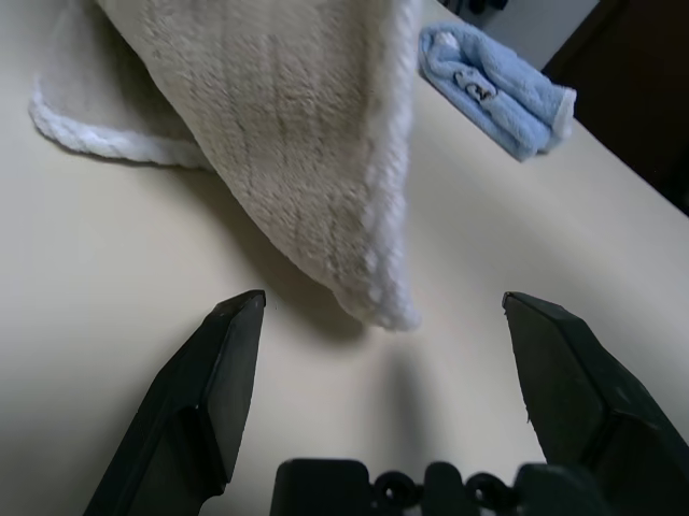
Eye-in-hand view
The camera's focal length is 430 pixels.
> Given point (37, 226) and point (579, 415), return the one farther from the camera.
Point (37, 226).
> Is point (641, 447) farther from the camera than point (529, 74), or is it the other way around?
Point (529, 74).
> What's the distance between point (172, 255) and point (517, 188) (centimeters)?
~26.9 centimeters.
> Tell me the distance from the camera to point (393, 338). Measure in centimeters.
~15.6 centimeters.
> Now determine: point (172, 255) or point (517, 188), which is farther from the camera?
Point (517, 188).
